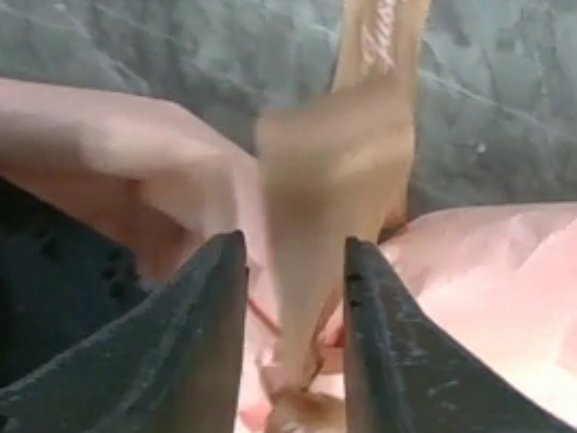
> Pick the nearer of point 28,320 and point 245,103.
point 28,320
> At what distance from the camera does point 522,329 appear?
19.6 centimetres
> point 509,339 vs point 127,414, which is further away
point 509,339
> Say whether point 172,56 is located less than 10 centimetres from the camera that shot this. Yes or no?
no
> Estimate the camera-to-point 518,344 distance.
19.7 centimetres
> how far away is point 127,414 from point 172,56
19.9 centimetres
